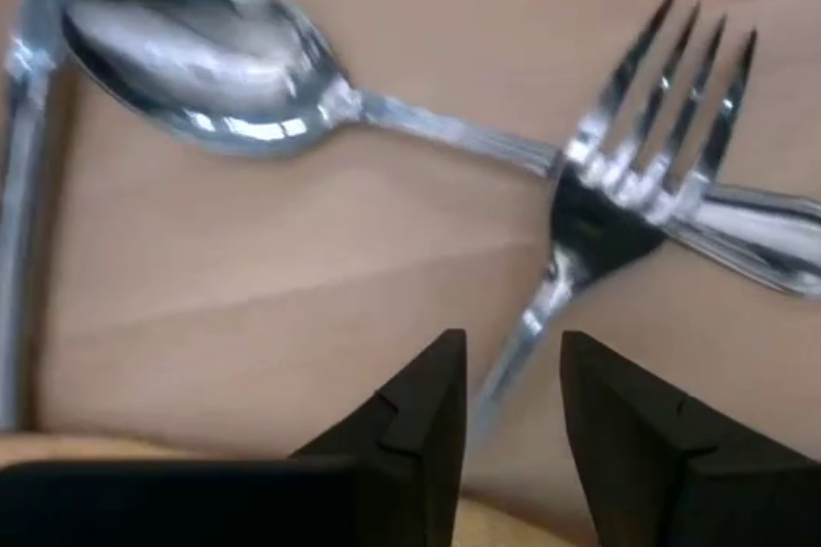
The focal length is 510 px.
The separation between the fingertips and the silver spoon at (203, 51) measures 105 millimeters.
To center on the fork at (605, 239), the arm must translate right.
In end-effector coordinates, the vertical delta from the gripper's pointing axis to the fork at (605, 239) is 19 millimeters up.
For the fingertips to be even with the fork at (605, 239), the arm must advance 16 millimeters.
